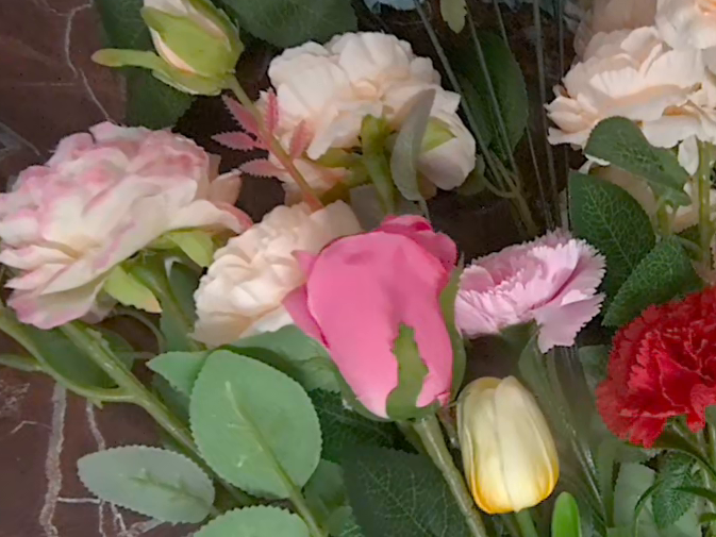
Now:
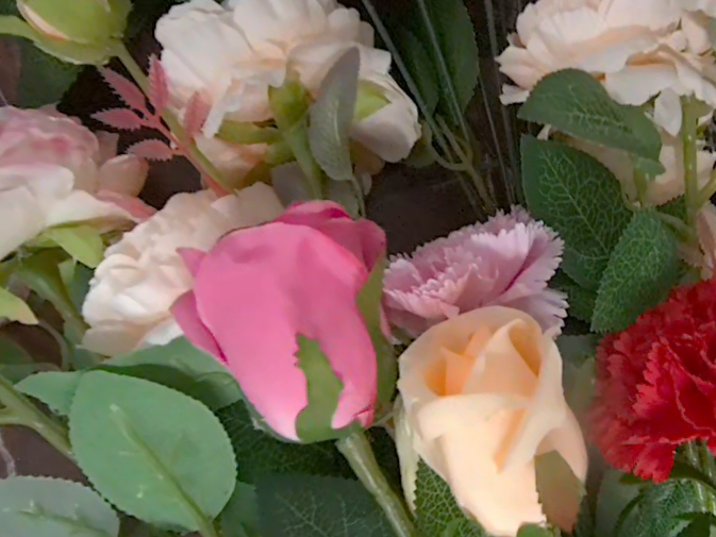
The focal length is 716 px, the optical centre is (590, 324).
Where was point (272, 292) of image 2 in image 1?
[373, 290]
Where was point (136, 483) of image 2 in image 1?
[238, 453]
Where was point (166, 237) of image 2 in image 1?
[276, 241]
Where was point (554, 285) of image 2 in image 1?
[600, 292]
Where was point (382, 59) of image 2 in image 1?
[452, 100]
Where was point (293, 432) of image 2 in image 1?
[382, 409]
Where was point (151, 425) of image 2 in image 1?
[256, 402]
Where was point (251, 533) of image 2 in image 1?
[329, 503]
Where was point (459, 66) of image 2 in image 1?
[510, 110]
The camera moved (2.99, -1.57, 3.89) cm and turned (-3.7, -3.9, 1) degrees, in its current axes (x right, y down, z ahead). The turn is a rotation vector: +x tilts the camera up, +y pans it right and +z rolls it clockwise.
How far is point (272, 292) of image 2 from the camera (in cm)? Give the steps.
Same point in image 1: (373, 290)
Lens distortion: small
With the camera's turn undone = (373, 290) rotated by (3.7, 3.9, -1) degrees = (423, 248)
Parallax in x = 423 − 272 = 151 px
Pixels from centre = 423 − 590 = -167 px
Depth = (focal length × move right − pixels from centre × move ahead) / parallax = (716 × 2.99 − (-167) × 3.89) / 151 = (2140.84 − (-649.63)) / 151 = 2790.47 / 151 = 18.5 cm
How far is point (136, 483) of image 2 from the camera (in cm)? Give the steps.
Same point in image 1: (238, 453)
Lens distortion: small, but non-square pixels can throw off triangulation
Depth by eye ≈ 19.7 cm
